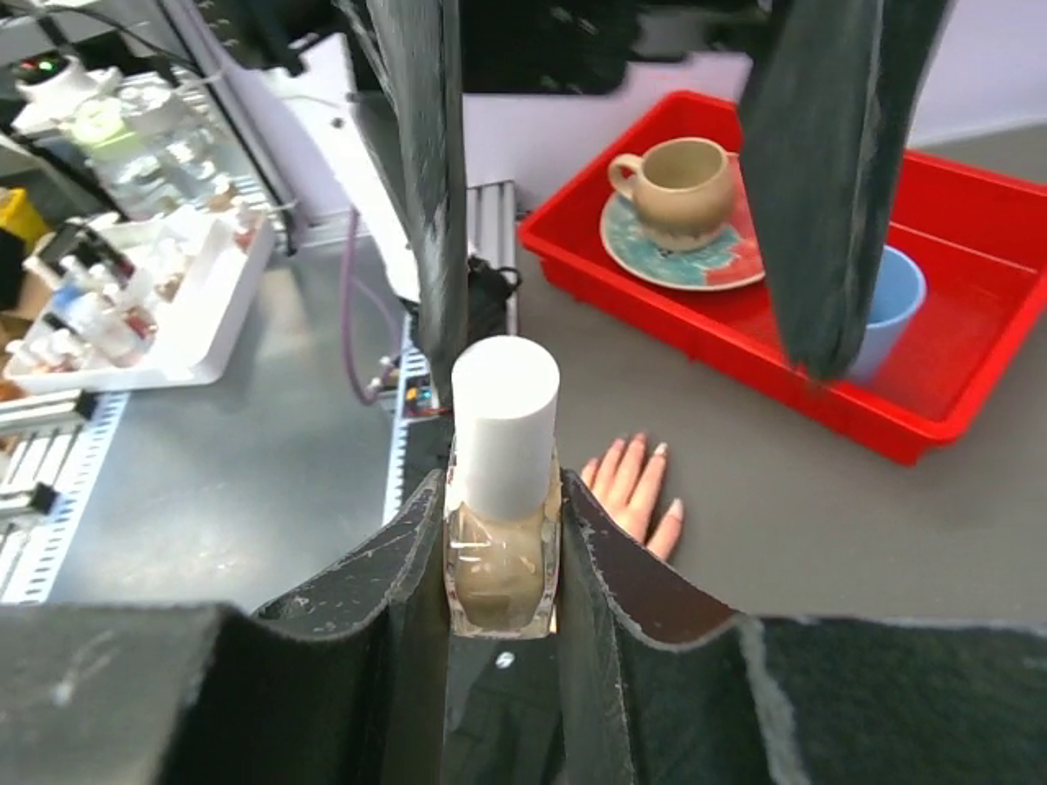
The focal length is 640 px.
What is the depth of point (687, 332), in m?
0.579
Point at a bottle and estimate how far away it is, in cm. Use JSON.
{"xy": [503, 473], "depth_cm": 10.0}
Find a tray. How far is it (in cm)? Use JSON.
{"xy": [972, 228], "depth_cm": 60.7}
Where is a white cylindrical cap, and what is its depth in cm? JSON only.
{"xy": [507, 376], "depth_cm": 9.2}
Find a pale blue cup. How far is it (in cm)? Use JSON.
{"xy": [900, 293], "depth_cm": 47.6}
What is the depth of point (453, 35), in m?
0.088
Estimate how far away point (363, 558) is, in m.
0.094
